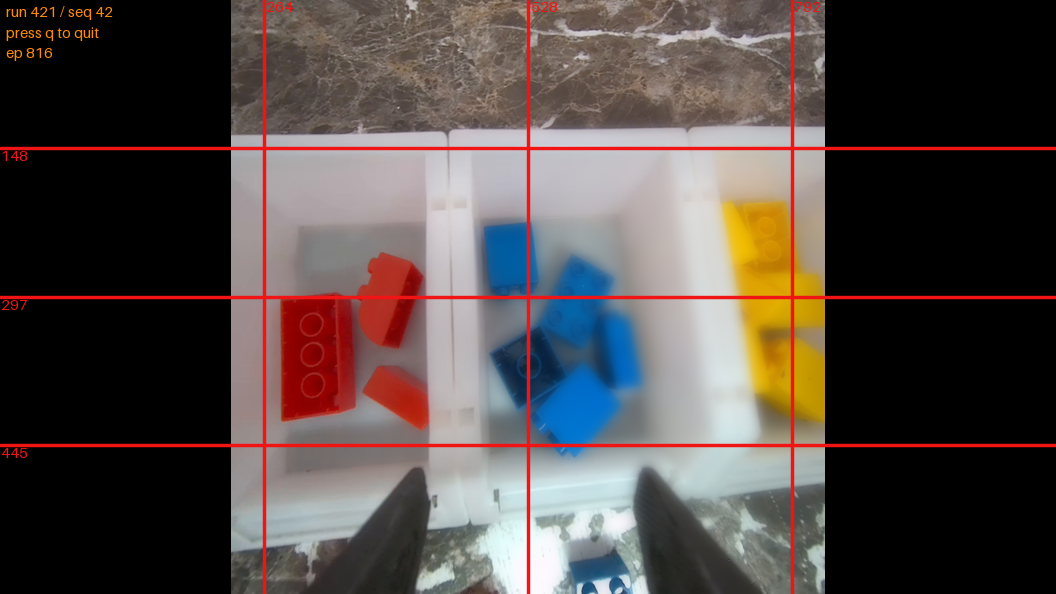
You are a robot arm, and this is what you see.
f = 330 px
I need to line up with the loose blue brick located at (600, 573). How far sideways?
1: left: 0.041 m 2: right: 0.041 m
2
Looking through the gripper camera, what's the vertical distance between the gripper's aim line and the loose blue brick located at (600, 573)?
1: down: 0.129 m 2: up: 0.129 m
1
